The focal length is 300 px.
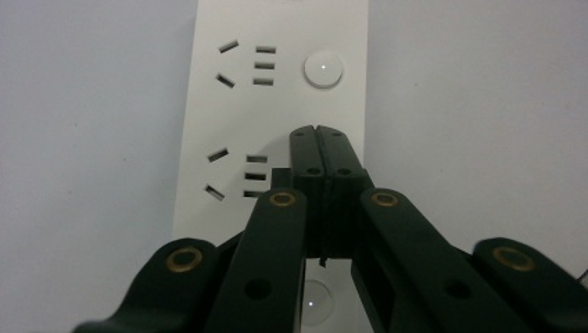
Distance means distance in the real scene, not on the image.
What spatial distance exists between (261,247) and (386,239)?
0.026m

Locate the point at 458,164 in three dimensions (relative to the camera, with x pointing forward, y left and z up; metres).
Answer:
(0.139, -0.077, 0.001)

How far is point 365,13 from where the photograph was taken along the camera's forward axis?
11.8 cm

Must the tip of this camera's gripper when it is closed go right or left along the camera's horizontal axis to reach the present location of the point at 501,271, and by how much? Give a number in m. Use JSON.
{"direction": "right", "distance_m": 0.029}

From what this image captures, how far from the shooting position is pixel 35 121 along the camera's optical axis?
0.472 feet

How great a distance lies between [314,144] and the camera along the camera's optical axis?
0.302 ft

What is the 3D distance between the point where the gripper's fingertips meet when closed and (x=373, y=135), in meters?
0.046

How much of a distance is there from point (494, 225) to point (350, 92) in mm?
92

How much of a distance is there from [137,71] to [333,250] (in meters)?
0.129

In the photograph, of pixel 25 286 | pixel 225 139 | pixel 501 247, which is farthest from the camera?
pixel 25 286

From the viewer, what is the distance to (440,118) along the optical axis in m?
0.143

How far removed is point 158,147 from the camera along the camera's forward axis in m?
0.141

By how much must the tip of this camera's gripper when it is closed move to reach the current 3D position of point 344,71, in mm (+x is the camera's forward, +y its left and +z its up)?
(2, -9, 43)

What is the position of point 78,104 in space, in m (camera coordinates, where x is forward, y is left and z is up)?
(0.145, 0.104, 0.030)

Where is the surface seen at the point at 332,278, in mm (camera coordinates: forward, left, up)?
(97, -13, -36)

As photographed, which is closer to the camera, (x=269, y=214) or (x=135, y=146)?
(x=269, y=214)

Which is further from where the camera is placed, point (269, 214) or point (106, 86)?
point (106, 86)

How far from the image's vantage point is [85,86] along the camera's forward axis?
0.146 meters

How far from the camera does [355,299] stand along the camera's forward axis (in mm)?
100

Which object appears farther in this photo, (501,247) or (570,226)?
(570,226)

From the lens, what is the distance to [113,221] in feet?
0.448

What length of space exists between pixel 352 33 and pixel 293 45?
2.4 centimetres

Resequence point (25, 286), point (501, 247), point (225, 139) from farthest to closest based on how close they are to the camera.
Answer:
1. point (25, 286)
2. point (225, 139)
3. point (501, 247)

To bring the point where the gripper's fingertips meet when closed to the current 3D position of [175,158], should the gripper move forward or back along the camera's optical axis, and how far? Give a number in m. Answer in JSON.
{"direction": "forward", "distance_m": 0.028}

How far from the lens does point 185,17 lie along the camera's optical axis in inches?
5.94

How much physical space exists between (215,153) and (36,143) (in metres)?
0.100
